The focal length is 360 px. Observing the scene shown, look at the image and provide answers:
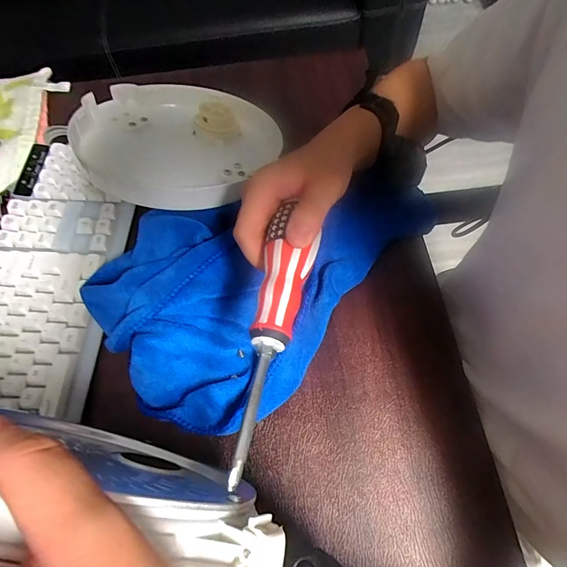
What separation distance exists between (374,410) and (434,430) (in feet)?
0.164

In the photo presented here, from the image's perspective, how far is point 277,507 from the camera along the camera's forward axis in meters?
0.274

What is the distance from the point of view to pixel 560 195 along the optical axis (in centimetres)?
19.0

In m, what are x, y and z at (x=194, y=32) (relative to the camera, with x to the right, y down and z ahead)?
(-0.293, -0.821, 1.177)

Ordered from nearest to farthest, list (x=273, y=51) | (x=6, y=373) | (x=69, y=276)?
(x=6, y=373), (x=69, y=276), (x=273, y=51)

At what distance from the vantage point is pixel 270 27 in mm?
1128

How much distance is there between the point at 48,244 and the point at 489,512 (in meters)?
0.452

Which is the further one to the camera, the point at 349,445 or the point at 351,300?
the point at 351,300

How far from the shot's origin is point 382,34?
3.941 feet

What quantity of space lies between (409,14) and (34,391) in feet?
4.903

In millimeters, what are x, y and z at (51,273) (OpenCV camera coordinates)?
(-224, -9, 347)

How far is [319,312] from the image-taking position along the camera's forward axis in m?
0.318

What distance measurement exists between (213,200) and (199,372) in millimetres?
152

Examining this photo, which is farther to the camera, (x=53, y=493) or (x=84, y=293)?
(x=84, y=293)

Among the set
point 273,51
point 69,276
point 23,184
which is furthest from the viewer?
point 273,51

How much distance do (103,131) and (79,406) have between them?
10.75 inches

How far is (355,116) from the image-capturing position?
0.308 m

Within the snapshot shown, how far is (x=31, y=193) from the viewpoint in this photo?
384 millimetres

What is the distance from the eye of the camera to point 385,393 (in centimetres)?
30.5

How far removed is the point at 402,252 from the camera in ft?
1.170

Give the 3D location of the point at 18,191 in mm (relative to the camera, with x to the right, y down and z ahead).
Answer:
(-284, -99, 386)

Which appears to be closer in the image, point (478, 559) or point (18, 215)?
point (478, 559)

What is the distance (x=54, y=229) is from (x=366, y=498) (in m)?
0.380
